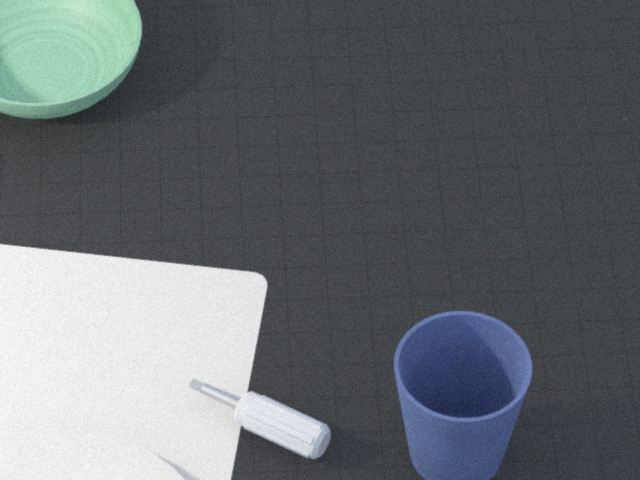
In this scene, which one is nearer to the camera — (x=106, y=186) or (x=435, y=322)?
(x=435, y=322)

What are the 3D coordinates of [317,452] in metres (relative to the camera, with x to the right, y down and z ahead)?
(-0.002, 0.144, 1.831)

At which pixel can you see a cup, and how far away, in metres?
(460, 385), 1.847 metres

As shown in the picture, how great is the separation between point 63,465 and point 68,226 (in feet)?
0.721

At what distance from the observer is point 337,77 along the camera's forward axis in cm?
207.2

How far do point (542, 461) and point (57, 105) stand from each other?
17.76 inches

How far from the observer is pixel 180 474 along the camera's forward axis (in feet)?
6.027

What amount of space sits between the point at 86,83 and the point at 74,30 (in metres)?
0.055

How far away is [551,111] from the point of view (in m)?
2.051

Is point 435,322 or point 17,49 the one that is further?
point 17,49

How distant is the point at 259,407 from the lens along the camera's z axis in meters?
1.842

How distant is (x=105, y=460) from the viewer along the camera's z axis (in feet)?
6.003

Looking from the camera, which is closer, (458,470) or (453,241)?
(458,470)

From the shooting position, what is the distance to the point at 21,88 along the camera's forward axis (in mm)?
2057

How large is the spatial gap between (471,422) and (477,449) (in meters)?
0.041

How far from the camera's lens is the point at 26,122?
204.1cm

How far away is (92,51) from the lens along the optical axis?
81.93 inches

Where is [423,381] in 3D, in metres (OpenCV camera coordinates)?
(0.070, 0.096, 1.832)
